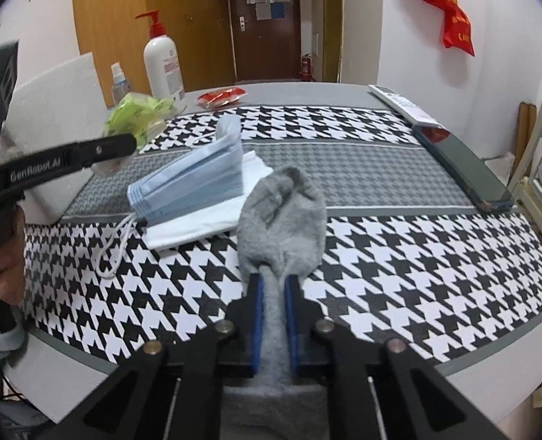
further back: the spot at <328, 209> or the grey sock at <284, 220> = the spot at <328, 209>
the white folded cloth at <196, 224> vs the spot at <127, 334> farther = the white folded cloth at <196, 224>
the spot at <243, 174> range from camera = 18.8 cm
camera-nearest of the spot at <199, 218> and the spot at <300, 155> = the spot at <199, 218>
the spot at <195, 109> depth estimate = 36.6 cm
